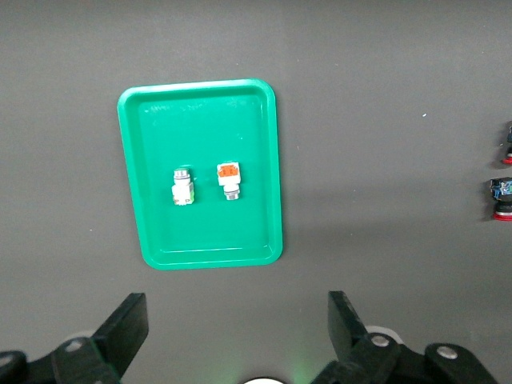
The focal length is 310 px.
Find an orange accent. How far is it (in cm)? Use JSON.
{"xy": [226, 171], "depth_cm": 53.9}
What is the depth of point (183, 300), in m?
0.636
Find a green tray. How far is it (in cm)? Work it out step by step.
Position in the image: (194, 126)
Edge pixels: (195, 83), (207, 267)
Apparent span = sqrt((207 - 195)^2 + (267 - 83)^2) = 184 px
Physical span: about 33.1 cm
Distance = focal length * physical span / apparent span = 310 * 33.1 / 184 = 55.8 cm
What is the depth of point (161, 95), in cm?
52.5
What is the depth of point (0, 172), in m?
0.572
